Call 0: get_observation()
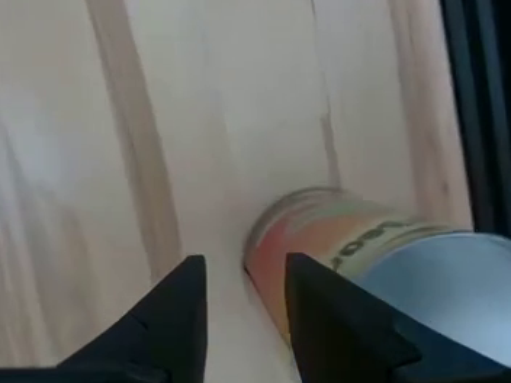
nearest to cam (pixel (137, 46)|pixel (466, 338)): pixel (466, 338)
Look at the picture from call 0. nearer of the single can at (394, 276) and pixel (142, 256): single can at (394, 276)
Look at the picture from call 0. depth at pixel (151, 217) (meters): 0.20
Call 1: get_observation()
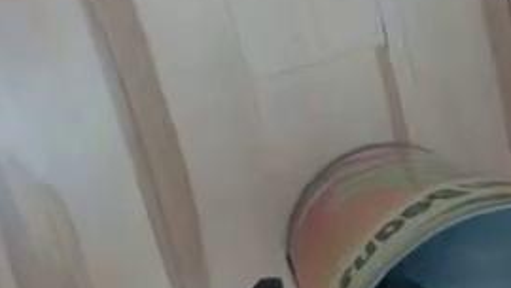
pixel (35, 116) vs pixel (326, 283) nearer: pixel (326, 283)
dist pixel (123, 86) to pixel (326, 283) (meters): 0.11
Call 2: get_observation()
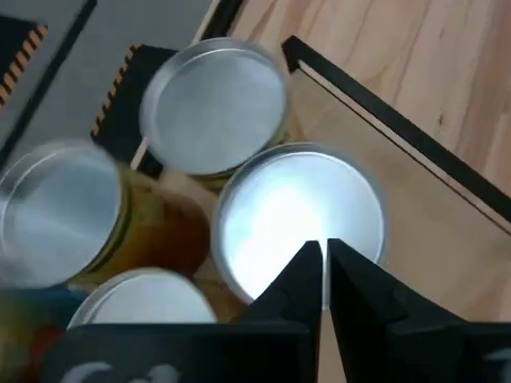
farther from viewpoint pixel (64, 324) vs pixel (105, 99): pixel (105, 99)
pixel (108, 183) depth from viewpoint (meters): 0.16
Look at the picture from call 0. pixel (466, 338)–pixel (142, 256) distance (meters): 0.13
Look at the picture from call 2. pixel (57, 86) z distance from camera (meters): 1.75
